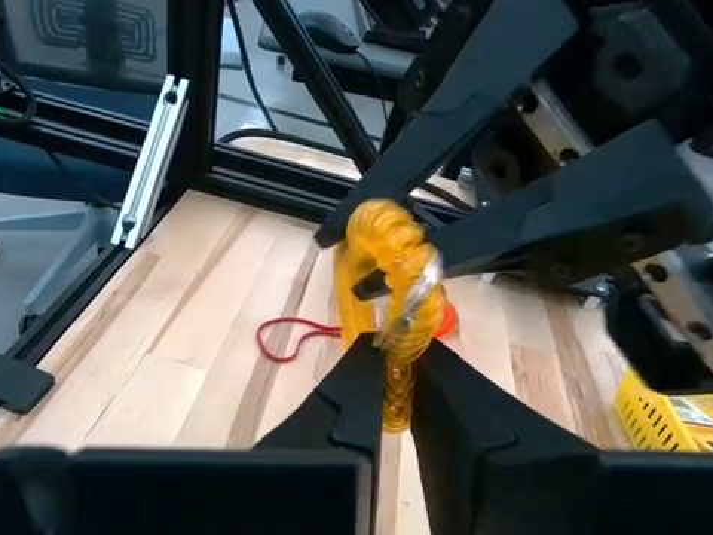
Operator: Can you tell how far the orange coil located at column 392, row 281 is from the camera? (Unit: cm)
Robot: about 9.3 centimetres
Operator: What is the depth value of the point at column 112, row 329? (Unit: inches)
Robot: about 12.8 inches
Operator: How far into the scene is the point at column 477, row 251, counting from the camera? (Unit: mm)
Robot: about 108 millimetres
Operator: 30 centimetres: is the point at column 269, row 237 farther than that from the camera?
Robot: yes
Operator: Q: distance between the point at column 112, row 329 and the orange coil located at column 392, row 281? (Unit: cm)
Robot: about 29.2 centimetres
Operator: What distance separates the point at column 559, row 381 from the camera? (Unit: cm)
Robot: about 38.9 centimetres
